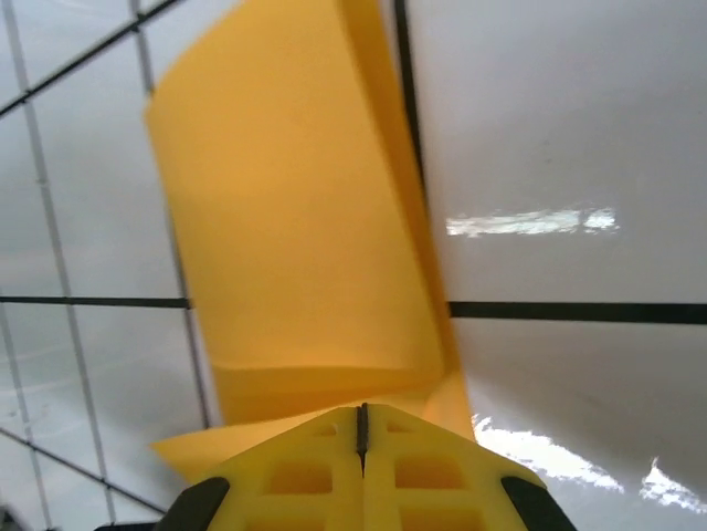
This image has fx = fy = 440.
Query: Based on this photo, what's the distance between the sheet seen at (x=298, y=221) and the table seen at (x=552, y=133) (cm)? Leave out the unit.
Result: 6.9
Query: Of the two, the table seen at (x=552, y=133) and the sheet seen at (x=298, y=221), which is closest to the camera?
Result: table
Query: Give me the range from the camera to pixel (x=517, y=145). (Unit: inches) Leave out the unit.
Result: 3.5
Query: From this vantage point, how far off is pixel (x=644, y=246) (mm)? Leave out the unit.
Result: 80
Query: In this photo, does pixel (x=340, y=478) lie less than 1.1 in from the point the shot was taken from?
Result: No
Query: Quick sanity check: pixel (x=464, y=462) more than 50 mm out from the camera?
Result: Yes
